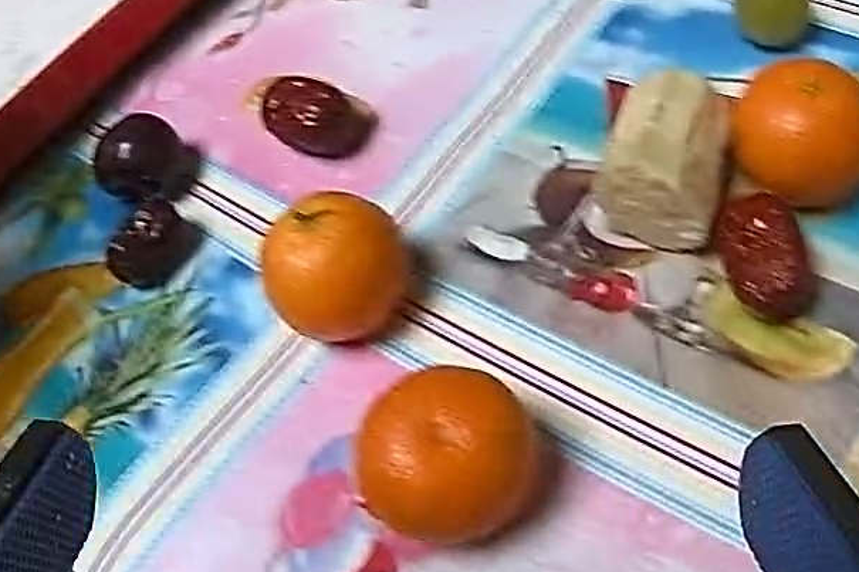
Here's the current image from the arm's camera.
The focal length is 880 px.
Would it be a mistake to describe the dark fruit located at (757,234) as being to the right of the orange located at (449,459) in this photo?
Answer: no
Rotate the picture so its left edge becomes the top. Is the dark fruit located at (757,234) now below or above the orange located at (449,459)?
Answer: below
Which is nearer to bumping into the top border of the picture: the orange located at (449,459) or the dark fruit located at (757,234)?
Answer: the dark fruit
